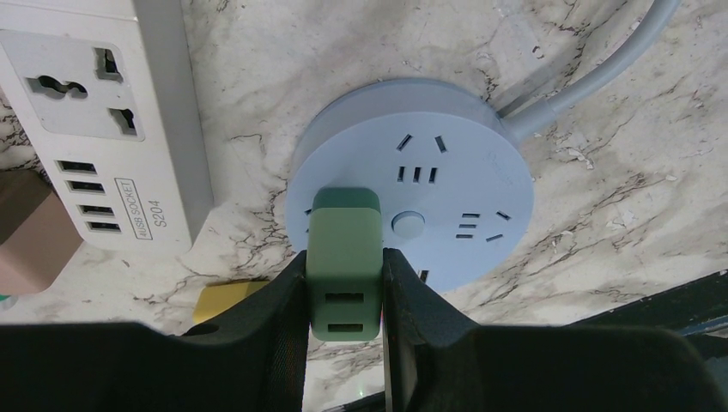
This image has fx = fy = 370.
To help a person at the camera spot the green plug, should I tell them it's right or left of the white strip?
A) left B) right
B)
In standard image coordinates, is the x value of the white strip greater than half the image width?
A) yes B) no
B)
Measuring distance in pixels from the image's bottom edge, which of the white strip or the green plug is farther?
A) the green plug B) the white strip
B)
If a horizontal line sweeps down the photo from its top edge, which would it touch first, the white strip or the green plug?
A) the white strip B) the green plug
A)
